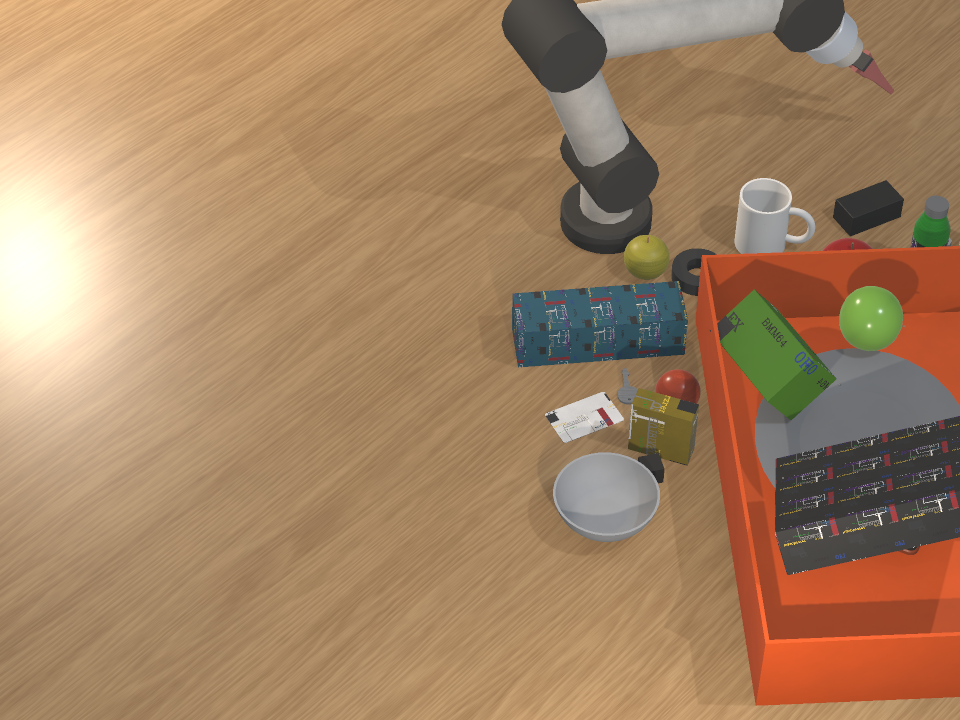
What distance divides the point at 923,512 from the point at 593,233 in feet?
2.430

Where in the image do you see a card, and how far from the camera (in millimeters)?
[584, 417], 2925 millimeters

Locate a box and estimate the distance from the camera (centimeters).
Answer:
(663, 426), 283.5 centimeters

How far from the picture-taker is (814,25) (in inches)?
118.36

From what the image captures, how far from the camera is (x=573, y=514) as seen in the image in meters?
2.811

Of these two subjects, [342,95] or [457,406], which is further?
[342,95]

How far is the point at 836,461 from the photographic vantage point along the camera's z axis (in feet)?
8.782

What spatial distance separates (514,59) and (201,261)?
59.1 cm

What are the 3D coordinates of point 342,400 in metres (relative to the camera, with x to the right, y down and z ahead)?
(-0.174, 0.051, 2.944)

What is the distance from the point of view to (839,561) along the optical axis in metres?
2.558

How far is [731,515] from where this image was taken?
2.773 metres

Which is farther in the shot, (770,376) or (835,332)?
(835,332)

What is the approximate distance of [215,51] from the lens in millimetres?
3402

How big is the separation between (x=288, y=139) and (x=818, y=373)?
877mm

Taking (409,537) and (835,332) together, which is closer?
(409,537)

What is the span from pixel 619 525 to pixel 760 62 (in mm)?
891

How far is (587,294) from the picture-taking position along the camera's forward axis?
2978mm

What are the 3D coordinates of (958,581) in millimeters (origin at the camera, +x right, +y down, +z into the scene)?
(565, 261, 2750)

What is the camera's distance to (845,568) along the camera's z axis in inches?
108.76
